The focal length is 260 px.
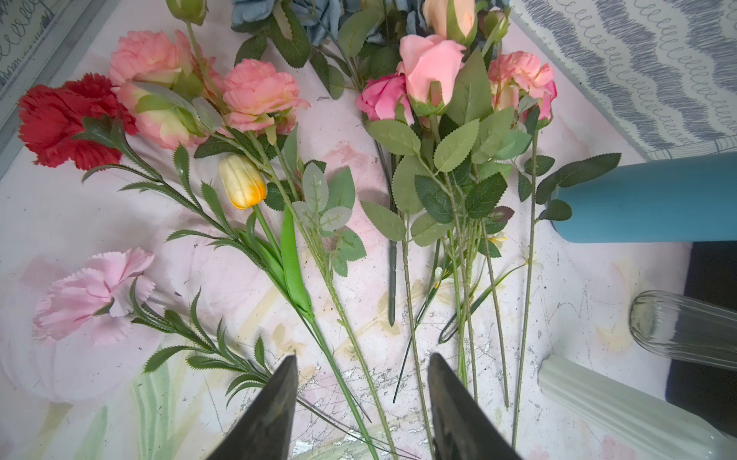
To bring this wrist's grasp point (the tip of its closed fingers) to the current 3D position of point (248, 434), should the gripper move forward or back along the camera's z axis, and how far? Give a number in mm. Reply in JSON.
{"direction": "back", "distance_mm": 33}

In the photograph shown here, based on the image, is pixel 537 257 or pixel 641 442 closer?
pixel 641 442

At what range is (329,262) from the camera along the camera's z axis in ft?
0.816

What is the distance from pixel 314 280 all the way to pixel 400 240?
10.7 centimetres

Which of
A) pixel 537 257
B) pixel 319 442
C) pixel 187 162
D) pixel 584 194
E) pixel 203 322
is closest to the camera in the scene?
pixel 187 162

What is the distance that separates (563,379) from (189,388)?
1.448ft

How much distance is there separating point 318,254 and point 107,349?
180 millimetres

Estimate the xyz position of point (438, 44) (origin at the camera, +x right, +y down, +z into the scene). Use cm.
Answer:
(6.1, -13.4, 20.7)

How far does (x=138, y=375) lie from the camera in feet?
0.699

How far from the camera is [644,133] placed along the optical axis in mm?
480

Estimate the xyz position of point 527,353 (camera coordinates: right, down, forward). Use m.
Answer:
(0.237, 0.175, 0.371)

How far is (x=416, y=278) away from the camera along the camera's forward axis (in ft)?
1.008

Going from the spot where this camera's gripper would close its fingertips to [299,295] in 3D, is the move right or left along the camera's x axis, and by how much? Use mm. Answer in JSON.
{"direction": "left", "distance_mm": 61}

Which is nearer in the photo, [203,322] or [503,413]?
[203,322]

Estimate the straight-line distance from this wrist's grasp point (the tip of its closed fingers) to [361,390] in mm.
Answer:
221

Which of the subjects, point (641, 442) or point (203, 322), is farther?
point (641, 442)

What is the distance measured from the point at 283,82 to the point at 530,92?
0.826 feet

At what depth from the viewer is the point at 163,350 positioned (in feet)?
0.651

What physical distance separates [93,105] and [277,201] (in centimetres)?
13.3

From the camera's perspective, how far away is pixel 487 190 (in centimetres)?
24.1

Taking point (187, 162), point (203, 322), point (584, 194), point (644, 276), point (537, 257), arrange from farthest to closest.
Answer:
point (644, 276)
point (537, 257)
point (584, 194)
point (203, 322)
point (187, 162)

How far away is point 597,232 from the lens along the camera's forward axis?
341 millimetres

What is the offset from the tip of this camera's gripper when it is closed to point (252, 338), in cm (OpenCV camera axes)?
(-10.4, 5.1, 14.9)

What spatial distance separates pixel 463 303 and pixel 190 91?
34.4 centimetres

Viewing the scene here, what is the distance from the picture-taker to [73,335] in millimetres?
199

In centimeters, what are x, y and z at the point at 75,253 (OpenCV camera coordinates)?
(-22.3, 2.2, 20.0)

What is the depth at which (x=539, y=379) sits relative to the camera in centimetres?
37.3
